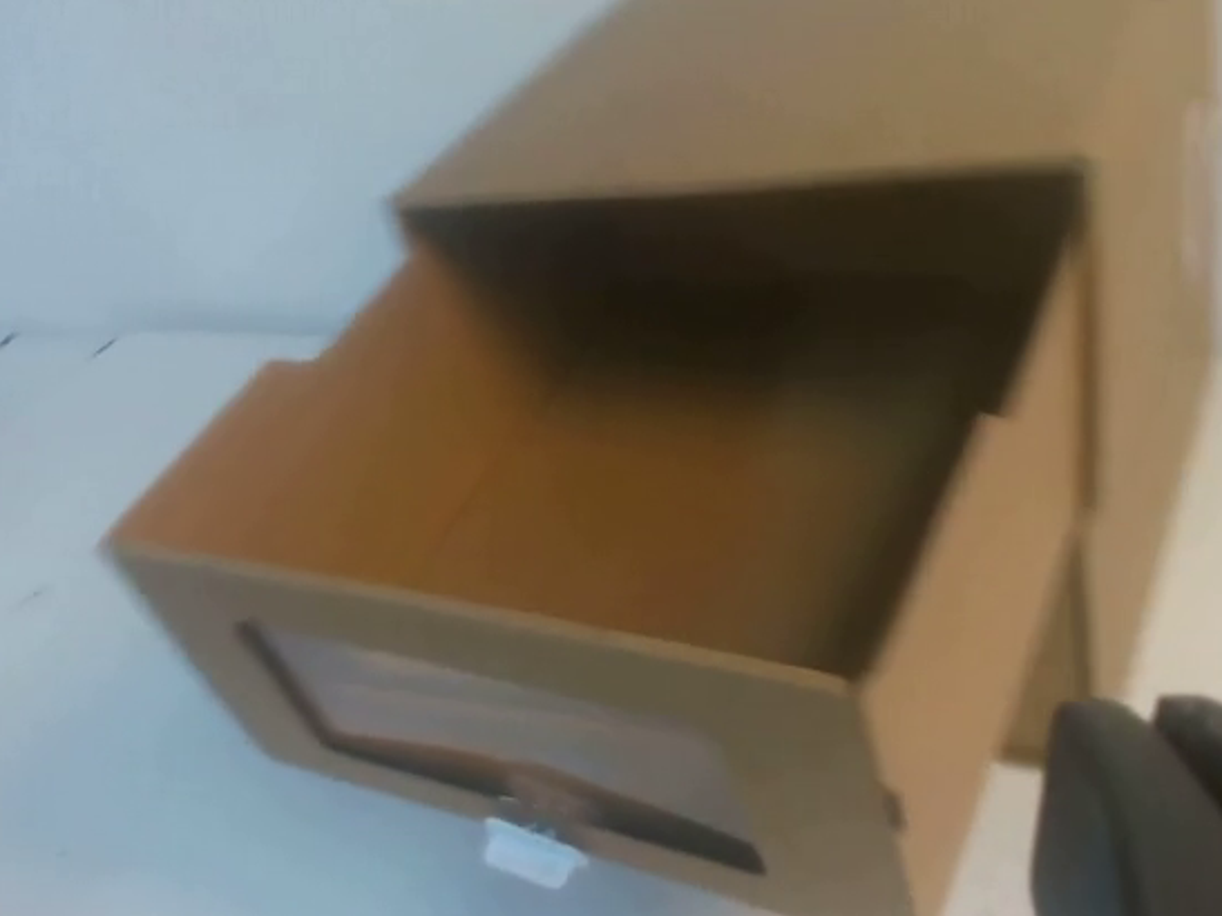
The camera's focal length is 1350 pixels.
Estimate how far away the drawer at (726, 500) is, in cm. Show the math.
True span ~ 29.3 cm
Endpoints: (289, 366), (1054, 602)
Apparent span = sqrt((1054 - 289)**2 + (602 - 366)**2) = 801 px
Distance from the camera = focal length * true span / apparent span = 1350 * 29.3 / 801 = 49.4 cm
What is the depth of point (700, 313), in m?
0.66
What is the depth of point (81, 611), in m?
0.90
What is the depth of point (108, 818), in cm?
73.3
